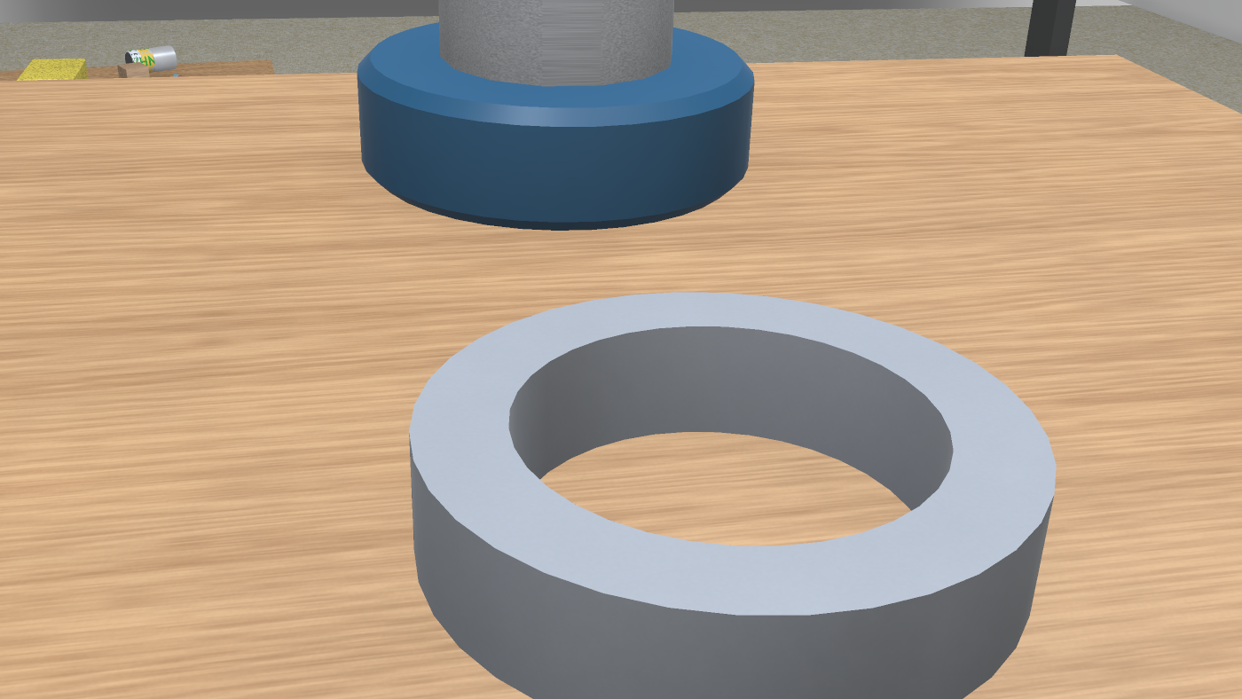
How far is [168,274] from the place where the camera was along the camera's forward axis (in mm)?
343

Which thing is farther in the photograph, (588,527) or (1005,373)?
(1005,373)

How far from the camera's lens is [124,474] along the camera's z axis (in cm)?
25.8

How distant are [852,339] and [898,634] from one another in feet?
0.28

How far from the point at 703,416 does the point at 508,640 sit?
8.7 cm

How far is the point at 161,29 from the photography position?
4255 mm

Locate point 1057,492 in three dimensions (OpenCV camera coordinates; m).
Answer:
(0.084, 0.028, 0.263)

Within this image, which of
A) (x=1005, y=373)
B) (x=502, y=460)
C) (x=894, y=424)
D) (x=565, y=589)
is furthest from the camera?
(x=1005, y=373)

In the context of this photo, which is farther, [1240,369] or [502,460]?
[1240,369]

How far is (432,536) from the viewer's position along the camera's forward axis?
21.5cm

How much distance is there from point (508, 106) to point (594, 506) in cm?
14.7

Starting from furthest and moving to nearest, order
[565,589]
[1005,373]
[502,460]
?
1. [1005,373]
2. [502,460]
3. [565,589]

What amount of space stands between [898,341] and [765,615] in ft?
0.31

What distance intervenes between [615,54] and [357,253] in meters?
0.09

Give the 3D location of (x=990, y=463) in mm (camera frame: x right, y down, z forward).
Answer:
(61, 19, 225)

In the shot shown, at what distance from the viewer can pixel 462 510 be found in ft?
0.68

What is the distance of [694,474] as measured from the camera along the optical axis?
0.27m

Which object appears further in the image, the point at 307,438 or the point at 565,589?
the point at 307,438

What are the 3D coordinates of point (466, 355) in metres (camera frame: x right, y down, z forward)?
(-0.029, 0.001, 0.254)

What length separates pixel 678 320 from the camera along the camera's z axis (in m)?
0.27

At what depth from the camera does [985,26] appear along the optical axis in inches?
183.73

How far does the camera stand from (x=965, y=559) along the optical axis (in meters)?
0.20
